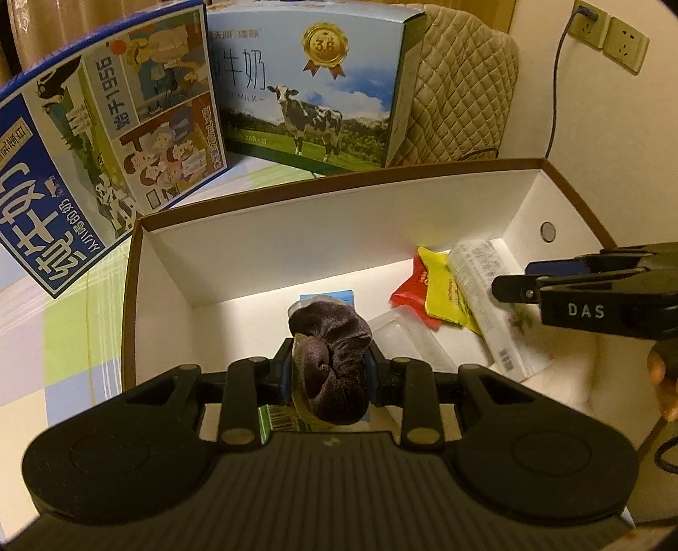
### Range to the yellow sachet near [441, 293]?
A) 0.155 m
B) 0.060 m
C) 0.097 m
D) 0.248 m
D

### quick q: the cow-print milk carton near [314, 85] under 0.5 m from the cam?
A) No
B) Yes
B

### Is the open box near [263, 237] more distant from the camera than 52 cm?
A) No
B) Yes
A

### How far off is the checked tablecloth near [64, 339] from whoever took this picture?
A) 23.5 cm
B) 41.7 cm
A

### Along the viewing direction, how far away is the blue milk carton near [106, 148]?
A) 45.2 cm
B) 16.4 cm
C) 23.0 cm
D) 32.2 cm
C

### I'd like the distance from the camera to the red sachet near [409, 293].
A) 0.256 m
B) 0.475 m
A

